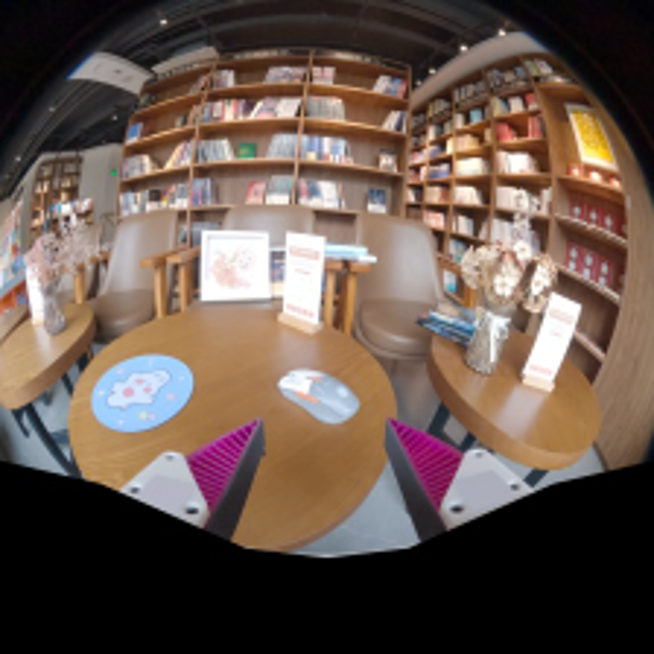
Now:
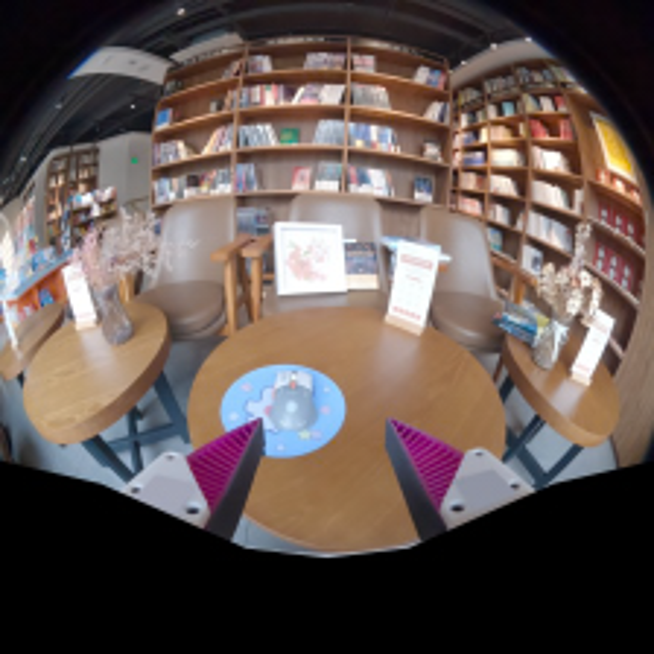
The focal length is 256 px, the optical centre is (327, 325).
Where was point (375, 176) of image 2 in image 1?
[325, 188]
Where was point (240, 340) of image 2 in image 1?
[136, 333]
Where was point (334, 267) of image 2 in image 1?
[258, 274]
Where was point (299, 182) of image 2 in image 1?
[253, 197]
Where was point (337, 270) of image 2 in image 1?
[261, 277]
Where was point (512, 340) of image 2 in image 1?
[439, 341]
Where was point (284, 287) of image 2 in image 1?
[207, 294]
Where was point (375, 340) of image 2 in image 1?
[258, 337]
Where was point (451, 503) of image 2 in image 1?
on the gripper
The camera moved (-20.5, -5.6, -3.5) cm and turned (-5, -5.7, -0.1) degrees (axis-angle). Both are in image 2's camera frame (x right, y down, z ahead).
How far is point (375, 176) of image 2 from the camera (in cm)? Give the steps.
In image 1: (325, 188)
Lens distortion: too large to triangulate
Depth by eye ≈ 171.6 cm
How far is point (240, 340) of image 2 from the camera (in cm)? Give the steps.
In image 1: (136, 333)
Lens distortion: too large to triangulate
Depth by eye ≈ 55.2 cm
